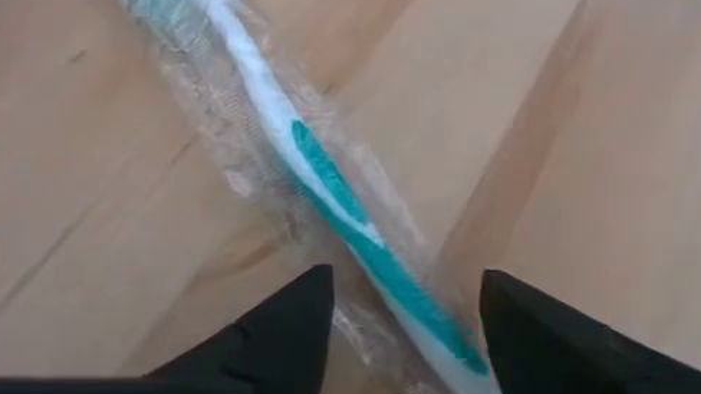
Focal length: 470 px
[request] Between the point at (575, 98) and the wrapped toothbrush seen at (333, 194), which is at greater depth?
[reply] point at (575, 98)
